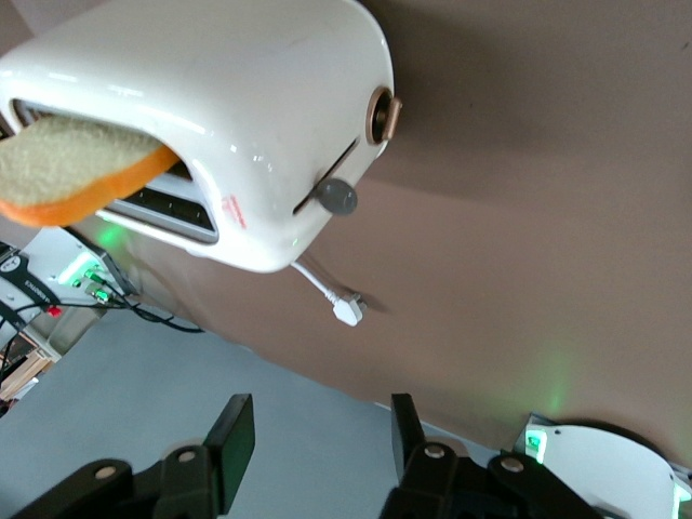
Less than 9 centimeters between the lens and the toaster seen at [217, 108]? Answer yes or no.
no
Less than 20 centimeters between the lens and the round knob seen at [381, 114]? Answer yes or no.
no
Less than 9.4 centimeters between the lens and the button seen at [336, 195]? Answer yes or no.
no
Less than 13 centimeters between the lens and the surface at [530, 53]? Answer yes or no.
no
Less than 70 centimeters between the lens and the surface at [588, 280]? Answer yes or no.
yes
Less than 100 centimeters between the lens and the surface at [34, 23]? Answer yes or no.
yes
